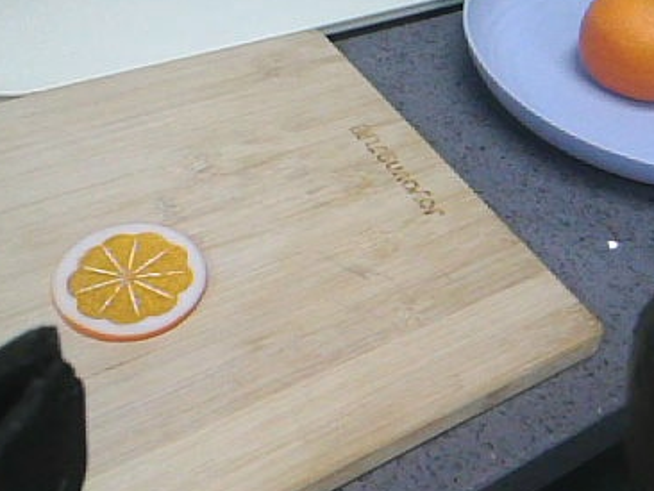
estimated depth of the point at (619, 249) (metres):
0.396
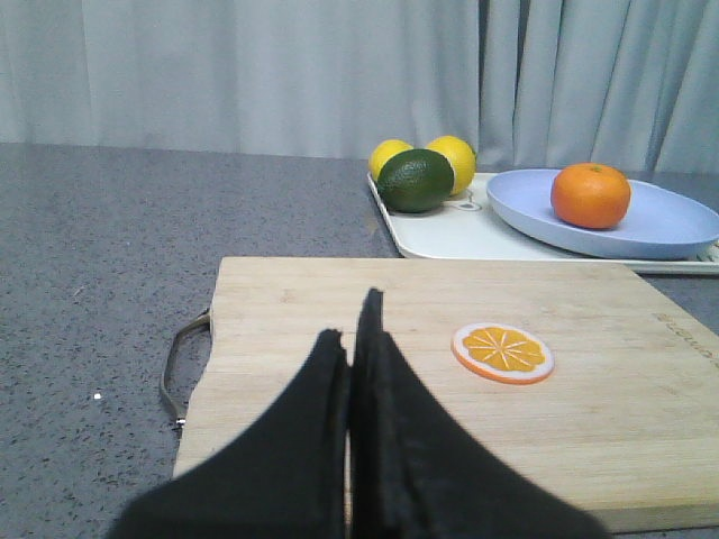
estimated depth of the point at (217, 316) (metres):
0.335
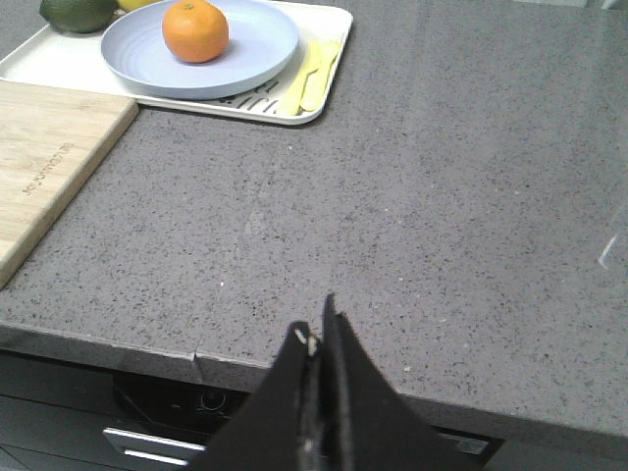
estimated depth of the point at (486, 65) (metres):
0.581
